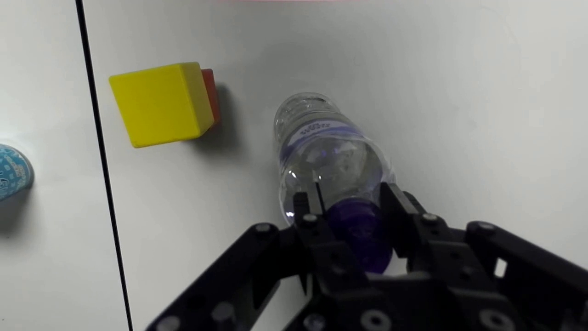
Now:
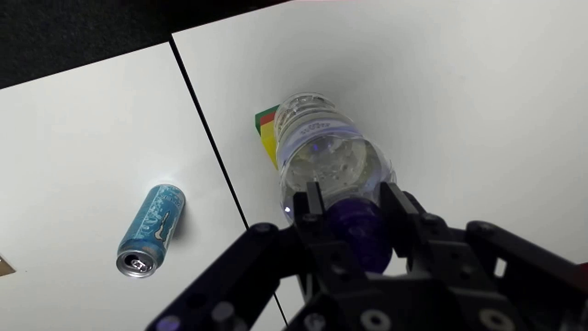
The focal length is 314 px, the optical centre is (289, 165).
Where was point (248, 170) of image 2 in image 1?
[139, 164]
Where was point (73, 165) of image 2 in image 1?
out of view
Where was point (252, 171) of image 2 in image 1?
[145, 167]
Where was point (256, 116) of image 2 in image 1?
hidden
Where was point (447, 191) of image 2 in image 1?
hidden
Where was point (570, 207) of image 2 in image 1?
out of view
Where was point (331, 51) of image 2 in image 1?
[300, 24]
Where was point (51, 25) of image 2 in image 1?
out of view
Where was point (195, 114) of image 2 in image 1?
[78, 51]
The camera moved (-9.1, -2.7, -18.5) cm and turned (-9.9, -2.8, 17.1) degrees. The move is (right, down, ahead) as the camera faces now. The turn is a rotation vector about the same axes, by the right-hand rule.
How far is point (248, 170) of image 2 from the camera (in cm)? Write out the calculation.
Match in image 1: (139, 164)
Lens distortion: small
Without the rotation = (139, 164) rotated by (9.9, 2.8, -17.1) degrees = (155, 152)
Disparity in x = 155 - 248 = -93 px
Pixels from centre = 155 - 289 = -134 px
Depth = (focal length · move right - pixels from centre · move ahead) / disparity = (314 · (-9.1) - (-134) · (-18.5)) / (-93) = (-2857.4 - 2479) / (-93) = -5336.4 / (-93) = 57.4 cm
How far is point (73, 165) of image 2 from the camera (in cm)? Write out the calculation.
Match in image 1: out of view, so can't triangulate
Estimated depth ≈ 54.0 cm
